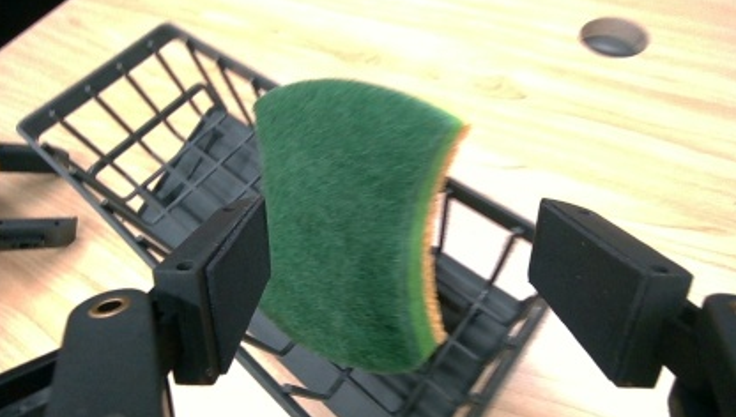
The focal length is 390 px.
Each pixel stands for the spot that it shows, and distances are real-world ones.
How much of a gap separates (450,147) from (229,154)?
157mm

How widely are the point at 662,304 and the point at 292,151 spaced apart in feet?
0.359

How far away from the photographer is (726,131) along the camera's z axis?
250 millimetres

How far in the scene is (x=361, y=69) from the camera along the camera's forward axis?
0.319 meters

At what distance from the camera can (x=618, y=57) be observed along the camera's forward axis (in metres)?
0.299

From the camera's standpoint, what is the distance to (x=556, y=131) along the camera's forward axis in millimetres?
266

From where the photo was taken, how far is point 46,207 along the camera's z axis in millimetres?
287

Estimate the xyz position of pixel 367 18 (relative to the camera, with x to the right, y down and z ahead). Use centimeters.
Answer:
(-0.1, -17.5, 35.2)

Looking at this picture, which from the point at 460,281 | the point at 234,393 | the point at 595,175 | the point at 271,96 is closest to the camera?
the point at 271,96

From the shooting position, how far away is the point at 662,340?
6.6 centimetres

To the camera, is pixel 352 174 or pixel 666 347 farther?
pixel 352 174

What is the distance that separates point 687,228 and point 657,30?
179 millimetres

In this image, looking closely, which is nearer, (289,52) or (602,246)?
(602,246)

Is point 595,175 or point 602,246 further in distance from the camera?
point 595,175

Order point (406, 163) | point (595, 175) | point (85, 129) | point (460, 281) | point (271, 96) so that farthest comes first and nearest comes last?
1. point (85, 129)
2. point (595, 175)
3. point (460, 281)
4. point (271, 96)
5. point (406, 163)

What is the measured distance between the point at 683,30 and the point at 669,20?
0.015 meters

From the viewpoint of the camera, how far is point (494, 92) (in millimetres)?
290

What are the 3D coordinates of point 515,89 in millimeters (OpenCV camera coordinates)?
(111, -90, 289)

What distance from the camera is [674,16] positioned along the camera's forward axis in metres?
0.308

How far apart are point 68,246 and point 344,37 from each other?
0.270 m

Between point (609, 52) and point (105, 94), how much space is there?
437 mm

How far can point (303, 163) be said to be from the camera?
0.435 ft

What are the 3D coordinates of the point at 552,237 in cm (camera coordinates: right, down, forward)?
(4.3, 0.7, 9.0)
